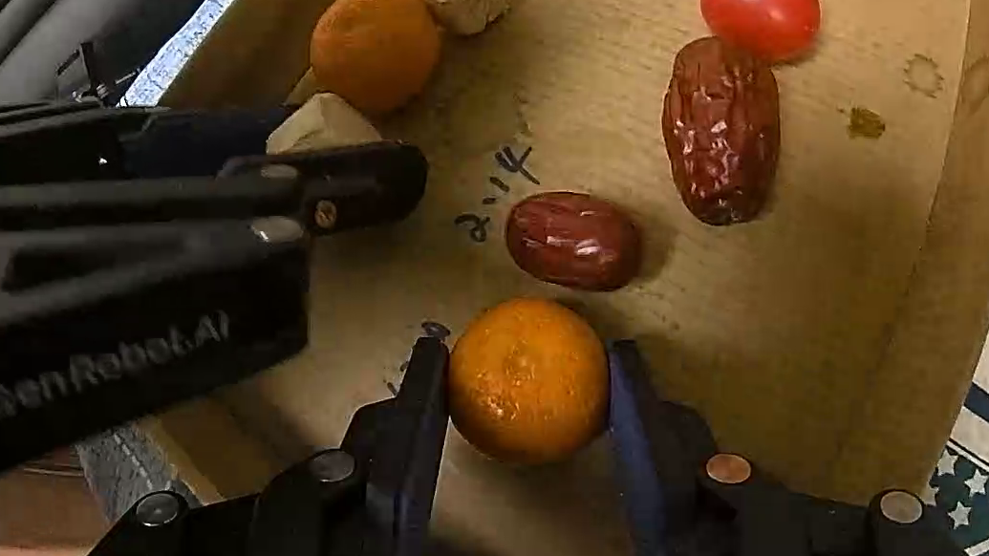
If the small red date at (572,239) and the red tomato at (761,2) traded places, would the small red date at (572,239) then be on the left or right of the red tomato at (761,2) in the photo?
Right
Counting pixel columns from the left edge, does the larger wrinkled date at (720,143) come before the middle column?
No
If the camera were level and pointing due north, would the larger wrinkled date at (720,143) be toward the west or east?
East
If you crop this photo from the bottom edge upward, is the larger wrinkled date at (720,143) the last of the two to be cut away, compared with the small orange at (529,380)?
Yes
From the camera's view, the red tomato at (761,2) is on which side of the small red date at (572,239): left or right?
Right
